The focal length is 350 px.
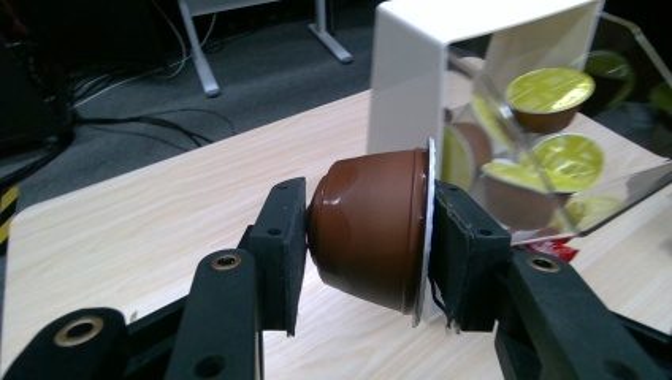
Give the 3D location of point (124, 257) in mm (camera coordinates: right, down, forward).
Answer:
(-237, 75, 383)

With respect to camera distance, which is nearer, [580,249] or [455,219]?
[455,219]

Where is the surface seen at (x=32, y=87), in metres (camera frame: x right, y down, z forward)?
(-1.169, -0.395, 1.315)

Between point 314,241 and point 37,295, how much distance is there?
16.15 inches

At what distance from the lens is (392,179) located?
9.3 centimetres

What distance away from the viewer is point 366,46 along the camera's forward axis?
6.912 ft

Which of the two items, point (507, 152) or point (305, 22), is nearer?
point (507, 152)

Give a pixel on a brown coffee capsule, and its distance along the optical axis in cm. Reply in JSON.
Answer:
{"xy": [373, 227], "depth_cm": 8.8}

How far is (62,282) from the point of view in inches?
14.29

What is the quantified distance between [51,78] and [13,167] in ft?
1.636

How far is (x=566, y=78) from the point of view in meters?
0.250

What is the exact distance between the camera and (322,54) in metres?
2.037

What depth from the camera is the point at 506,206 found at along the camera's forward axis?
0.199 meters

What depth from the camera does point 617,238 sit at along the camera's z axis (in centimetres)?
40.4

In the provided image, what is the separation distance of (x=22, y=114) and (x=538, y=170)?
177.3 cm

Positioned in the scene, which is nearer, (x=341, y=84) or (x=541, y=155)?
(x=541, y=155)

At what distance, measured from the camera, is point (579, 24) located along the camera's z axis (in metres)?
0.244

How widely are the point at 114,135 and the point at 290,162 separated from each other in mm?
1428
